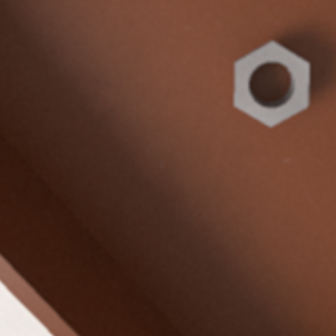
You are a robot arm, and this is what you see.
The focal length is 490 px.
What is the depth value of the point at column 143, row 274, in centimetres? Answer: around 26.0 centimetres
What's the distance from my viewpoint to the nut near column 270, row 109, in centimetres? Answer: around 21.0 centimetres
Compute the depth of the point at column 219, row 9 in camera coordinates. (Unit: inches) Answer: around 8.6 inches
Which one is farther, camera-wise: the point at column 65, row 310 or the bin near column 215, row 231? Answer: the bin near column 215, row 231
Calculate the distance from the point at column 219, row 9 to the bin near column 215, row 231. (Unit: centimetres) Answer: around 10.7 centimetres
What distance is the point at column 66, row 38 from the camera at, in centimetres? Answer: around 23.3 centimetres
